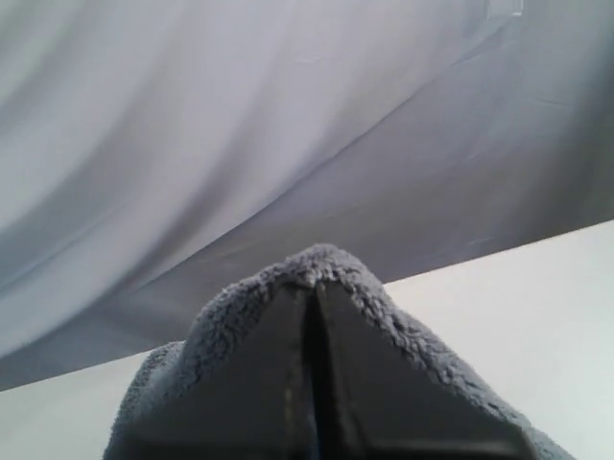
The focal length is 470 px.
Quick one: depth of the spot at [59, 116]?
Answer:
36.5in.
How far into the scene is the spot at [297, 177], counting from the camera?
Answer:
43.2in.
Depth of the spot at [295, 349] from the viewer?
Answer:
3.3in.
how far away is the spot at [187, 267] from the camera in this shot
Answer:
46.2in.
